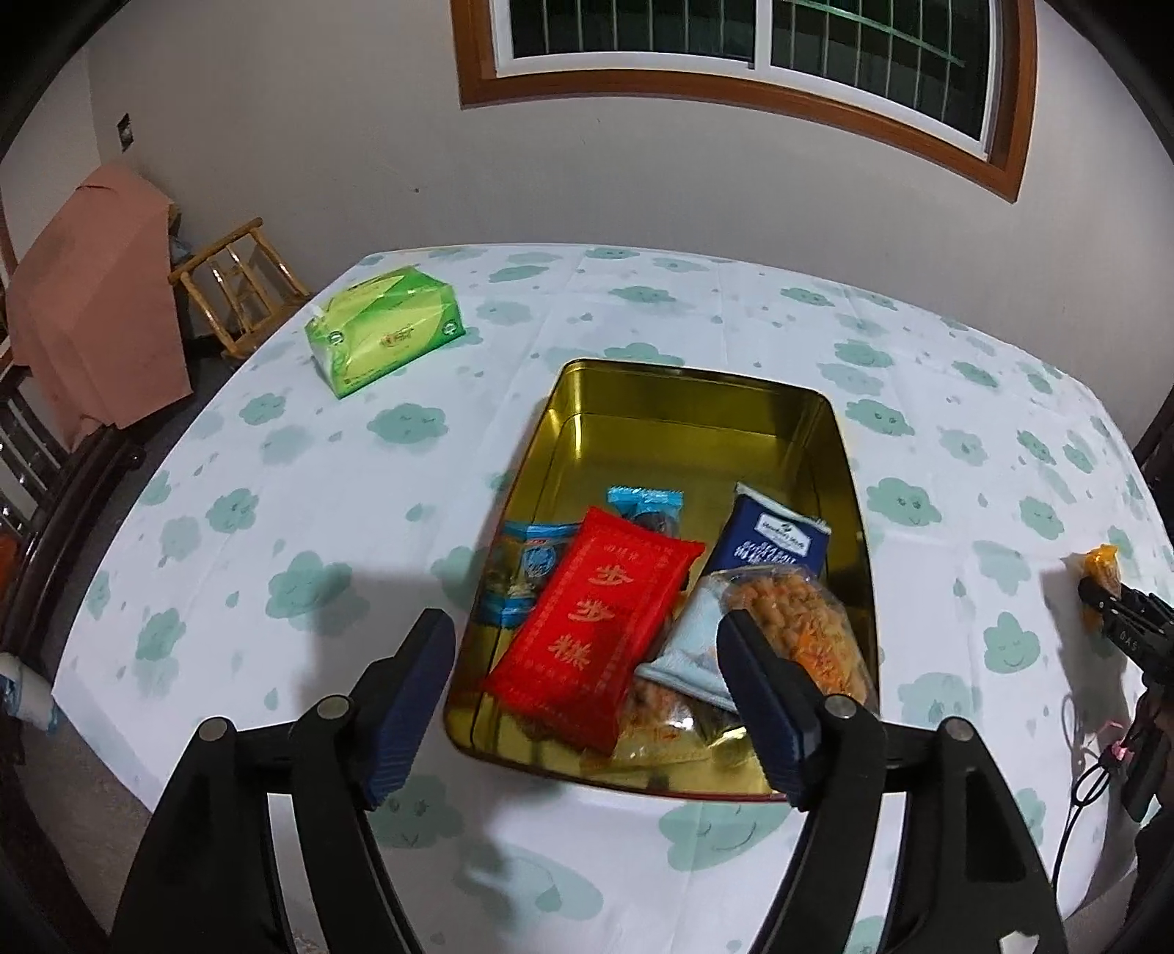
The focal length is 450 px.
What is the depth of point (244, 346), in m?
1.092
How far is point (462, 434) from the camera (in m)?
0.317
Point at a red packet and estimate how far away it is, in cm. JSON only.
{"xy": [564, 674], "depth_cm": 17.3}
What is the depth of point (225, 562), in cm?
25.2
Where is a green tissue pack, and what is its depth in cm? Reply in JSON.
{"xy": [389, 319], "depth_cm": 34.6}
